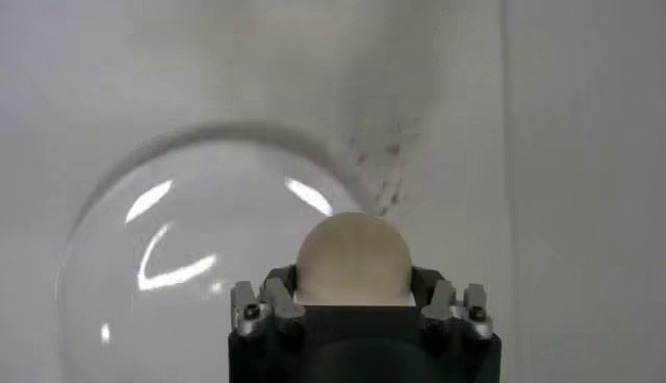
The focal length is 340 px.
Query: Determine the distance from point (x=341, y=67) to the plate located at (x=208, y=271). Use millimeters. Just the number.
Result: 253
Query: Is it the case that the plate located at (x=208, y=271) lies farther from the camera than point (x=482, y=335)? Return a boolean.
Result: True
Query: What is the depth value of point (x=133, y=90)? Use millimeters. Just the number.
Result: 327
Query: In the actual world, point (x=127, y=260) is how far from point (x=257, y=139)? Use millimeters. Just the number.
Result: 169
